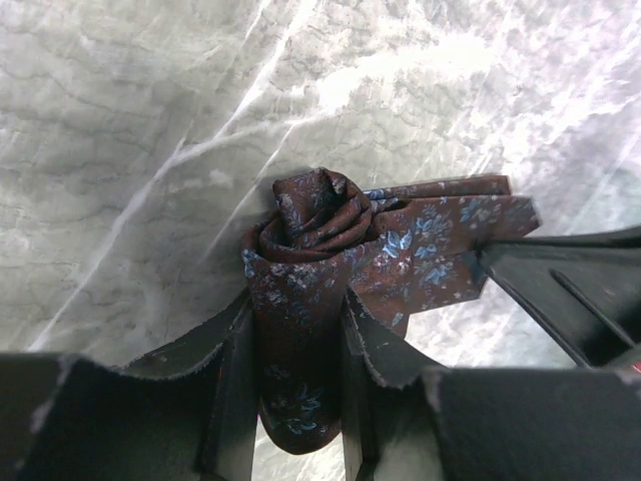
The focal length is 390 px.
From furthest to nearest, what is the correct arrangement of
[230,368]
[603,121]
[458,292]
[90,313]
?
[603,121] > [458,292] > [90,313] > [230,368]

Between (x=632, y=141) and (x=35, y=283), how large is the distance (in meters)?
0.426

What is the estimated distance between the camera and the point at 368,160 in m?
0.167

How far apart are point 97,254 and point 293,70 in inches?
3.41

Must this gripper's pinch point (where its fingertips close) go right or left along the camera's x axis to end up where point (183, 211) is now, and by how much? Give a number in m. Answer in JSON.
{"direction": "left", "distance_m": 0.039}

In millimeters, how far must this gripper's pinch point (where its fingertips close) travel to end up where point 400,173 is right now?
73

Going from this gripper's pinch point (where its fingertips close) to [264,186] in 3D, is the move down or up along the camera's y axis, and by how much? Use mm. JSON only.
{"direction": "up", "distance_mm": 38}

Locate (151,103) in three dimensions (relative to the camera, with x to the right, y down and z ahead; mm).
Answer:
(-48, -40, 112)

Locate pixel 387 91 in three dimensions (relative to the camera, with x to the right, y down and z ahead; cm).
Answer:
(2.8, -6.2, 15.9)

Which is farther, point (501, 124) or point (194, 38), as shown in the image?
point (501, 124)

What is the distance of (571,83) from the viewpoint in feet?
0.788

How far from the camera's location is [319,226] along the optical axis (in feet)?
0.459

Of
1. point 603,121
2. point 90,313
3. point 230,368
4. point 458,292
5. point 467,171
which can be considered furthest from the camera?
point 603,121

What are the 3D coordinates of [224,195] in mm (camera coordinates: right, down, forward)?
(-33, -16, 135)

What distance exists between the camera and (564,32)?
0.215 meters

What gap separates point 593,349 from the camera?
0.196m

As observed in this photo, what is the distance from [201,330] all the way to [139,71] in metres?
0.072

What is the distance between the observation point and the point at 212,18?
0.369 feet

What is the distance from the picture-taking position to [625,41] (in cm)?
25.9

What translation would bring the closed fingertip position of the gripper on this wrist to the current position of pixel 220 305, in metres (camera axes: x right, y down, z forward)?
(-0.032, 0.006, 0.002)

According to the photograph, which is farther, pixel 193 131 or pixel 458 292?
pixel 458 292

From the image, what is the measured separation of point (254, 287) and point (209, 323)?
0.057ft

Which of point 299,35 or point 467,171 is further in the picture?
point 467,171

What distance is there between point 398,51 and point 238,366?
13.7 cm

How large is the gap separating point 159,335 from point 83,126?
0.075 m

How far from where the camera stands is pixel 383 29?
0.483 ft

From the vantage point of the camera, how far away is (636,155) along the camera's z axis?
1.157ft
